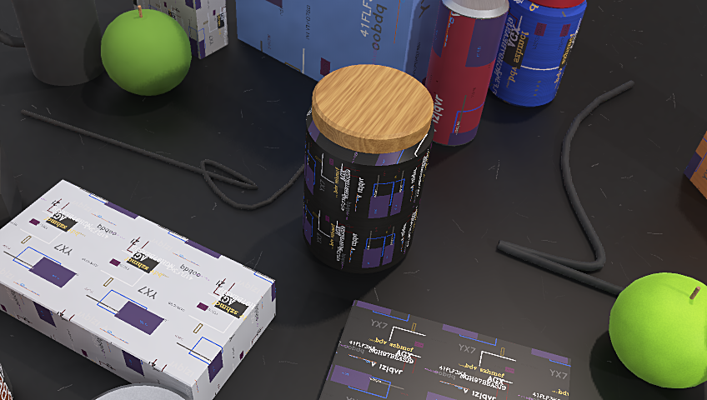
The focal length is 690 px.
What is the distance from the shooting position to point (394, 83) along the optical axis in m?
0.45

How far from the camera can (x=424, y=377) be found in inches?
16.55

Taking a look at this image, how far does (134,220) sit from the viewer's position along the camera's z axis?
1.546 ft

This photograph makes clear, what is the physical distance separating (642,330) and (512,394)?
0.293 ft

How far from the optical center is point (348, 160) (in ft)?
1.39

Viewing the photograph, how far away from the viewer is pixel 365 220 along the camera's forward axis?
1.499 feet

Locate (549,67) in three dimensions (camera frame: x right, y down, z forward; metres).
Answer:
(0.176, -0.120, 0.624)

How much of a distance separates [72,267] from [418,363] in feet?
0.74

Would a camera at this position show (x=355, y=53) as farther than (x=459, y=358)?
Yes

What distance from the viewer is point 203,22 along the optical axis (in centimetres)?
65.4

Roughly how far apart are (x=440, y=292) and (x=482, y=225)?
0.257 ft

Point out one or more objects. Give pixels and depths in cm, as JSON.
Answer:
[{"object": "can", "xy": [463, 65], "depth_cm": 54.9}, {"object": "jar", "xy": [365, 166], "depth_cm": 42.3}]

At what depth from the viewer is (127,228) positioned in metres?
0.47

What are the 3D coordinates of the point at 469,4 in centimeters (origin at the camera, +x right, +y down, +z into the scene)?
(8.8, -14.8, 52.3)

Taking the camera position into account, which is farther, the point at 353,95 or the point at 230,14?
the point at 230,14

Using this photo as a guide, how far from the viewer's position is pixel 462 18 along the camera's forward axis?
1.713ft

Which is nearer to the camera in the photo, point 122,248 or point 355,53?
point 122,248

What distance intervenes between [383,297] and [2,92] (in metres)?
0.40
